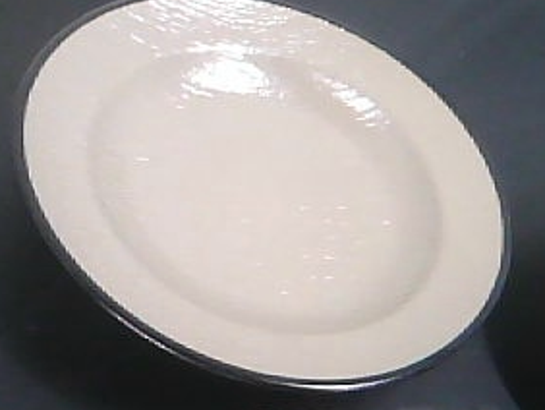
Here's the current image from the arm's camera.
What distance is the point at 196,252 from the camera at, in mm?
413 millimetres
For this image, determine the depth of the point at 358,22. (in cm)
59.9 centimetres
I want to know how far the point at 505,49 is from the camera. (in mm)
627 millimetres
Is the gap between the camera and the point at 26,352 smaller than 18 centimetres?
Nope
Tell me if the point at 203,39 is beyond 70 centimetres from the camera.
Nope
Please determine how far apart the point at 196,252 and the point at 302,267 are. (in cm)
4.8 centimetres
